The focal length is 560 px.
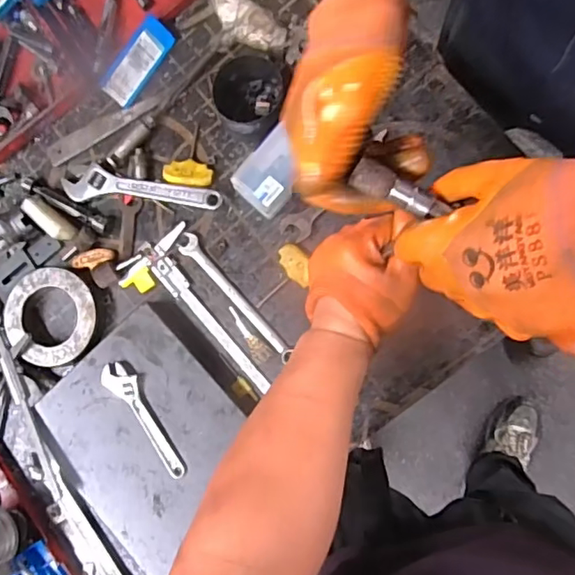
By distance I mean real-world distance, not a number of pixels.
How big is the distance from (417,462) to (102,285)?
3.387ft

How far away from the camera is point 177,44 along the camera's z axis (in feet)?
2.226

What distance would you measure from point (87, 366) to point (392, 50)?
18.26 inches

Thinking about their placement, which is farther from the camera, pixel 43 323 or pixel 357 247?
pixel 43 323

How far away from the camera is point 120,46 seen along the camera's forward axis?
655 mm

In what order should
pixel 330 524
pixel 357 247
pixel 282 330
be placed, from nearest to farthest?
pixel 330 524 → pixel 357 247 → pixel 282 330

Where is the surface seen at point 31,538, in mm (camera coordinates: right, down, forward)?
(-309, 303, 623)

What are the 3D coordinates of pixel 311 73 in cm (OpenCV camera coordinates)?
(1.3, -13.5, 37.2)

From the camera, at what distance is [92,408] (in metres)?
0.621

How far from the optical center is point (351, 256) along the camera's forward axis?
47.0cm

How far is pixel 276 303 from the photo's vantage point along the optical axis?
0.642m

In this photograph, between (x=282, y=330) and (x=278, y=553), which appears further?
(x=282, y=330)

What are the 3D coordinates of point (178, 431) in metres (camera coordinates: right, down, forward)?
(-0.123, 0.161, 0.606)

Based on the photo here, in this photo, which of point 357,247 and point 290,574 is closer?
point 290,574

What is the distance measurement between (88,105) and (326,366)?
46.5cm

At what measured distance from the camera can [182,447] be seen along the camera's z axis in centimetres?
60.3

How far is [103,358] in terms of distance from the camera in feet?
2.049

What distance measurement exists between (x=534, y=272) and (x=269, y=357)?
1.141ft

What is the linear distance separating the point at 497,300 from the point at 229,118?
42.1 centimetres

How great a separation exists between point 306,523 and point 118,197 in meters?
0.445

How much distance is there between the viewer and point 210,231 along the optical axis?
2.125 ft

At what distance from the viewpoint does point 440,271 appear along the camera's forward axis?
1.173 feet

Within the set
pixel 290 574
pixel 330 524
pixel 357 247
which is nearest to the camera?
pixel 290 574
